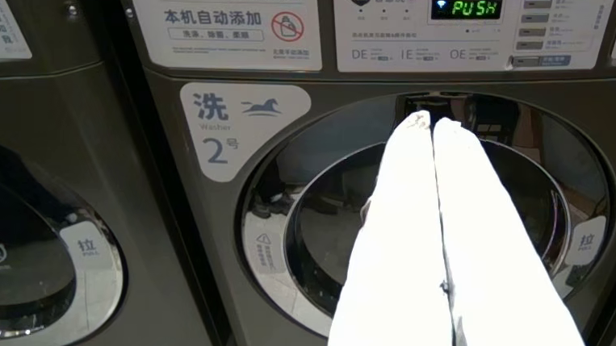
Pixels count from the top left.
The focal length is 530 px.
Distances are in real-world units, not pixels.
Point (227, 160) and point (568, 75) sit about 41.7cm from each other.
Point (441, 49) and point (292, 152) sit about 22.6cm from each other.
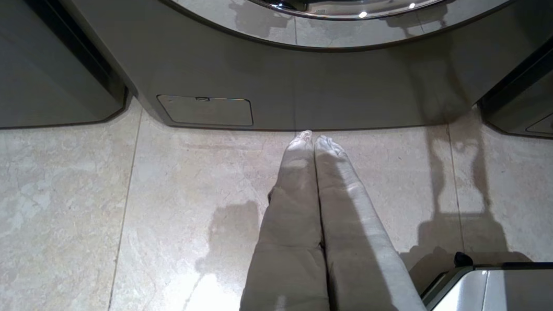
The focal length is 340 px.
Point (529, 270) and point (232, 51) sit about 45.8cm from each other.
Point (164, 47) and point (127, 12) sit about 6.8cm from each other.
